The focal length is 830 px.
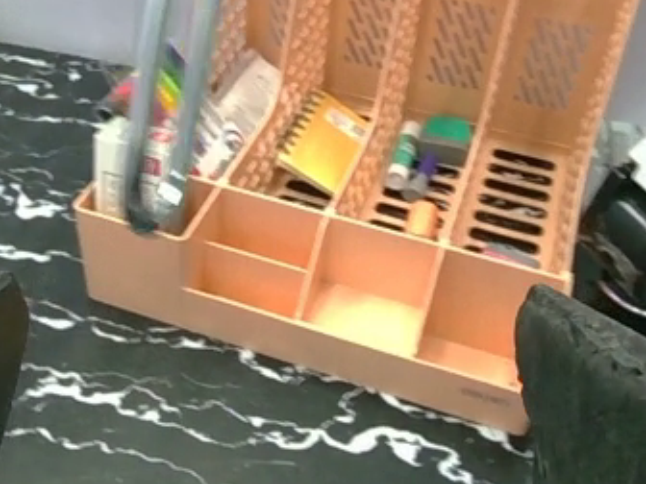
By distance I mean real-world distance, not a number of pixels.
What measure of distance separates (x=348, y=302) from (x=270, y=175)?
0.509 ft

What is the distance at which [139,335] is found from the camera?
0.593 m

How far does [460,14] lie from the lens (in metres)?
0.719

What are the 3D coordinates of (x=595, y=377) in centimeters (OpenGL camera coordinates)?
(3.7, -1.8, -11.5)

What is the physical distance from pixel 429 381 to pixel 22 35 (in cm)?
62.7

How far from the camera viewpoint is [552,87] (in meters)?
0.737

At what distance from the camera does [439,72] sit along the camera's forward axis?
0.758 meters

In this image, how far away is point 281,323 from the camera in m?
0.565

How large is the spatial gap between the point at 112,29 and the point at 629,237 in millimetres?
582

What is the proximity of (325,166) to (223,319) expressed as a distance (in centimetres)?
18.7

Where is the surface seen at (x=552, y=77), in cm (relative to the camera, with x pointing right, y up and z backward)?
(20.0, 14.4, -73.1)

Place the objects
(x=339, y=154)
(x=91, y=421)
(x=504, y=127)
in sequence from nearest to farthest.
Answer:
(x=91, y=421)
(x=339, y=154)
(x=504, y=127)

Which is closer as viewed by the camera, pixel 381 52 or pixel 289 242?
pixel 289 242

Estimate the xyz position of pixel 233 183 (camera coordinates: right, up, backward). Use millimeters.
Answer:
(-66, 44, -612)

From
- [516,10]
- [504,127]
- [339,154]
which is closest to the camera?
[516,10]

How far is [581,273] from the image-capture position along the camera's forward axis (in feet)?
1.851

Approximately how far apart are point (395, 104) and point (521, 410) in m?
0.306

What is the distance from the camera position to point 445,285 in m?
0.570

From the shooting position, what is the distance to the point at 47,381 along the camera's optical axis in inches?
21.96

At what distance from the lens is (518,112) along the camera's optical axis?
764mm

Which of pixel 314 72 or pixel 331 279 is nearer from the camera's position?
pixel 331 279

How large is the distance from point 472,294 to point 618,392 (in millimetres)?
465
